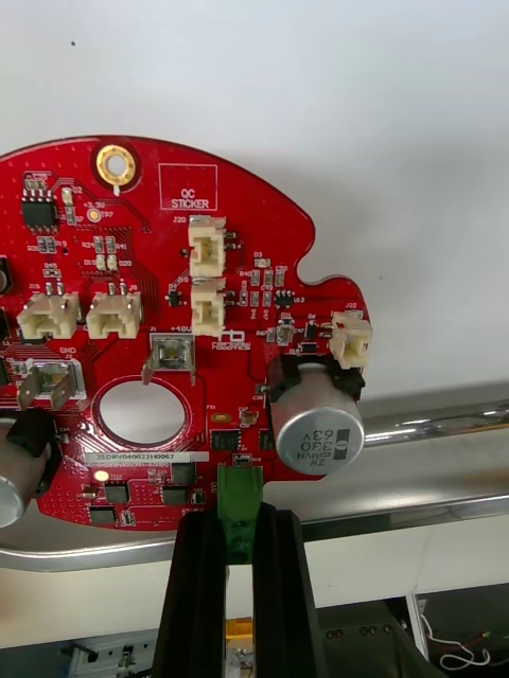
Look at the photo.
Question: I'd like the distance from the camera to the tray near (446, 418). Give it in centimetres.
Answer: 14.7 cm from the camera.

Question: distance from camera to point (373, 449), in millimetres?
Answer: Close to 145 mm.

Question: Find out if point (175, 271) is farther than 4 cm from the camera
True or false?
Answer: True

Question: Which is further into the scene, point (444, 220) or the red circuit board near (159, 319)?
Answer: point (444, 220)

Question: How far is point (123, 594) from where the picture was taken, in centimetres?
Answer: Looks like 20.0 cm.

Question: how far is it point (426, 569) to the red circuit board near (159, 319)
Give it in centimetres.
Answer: Estimated: 20.5 cm.

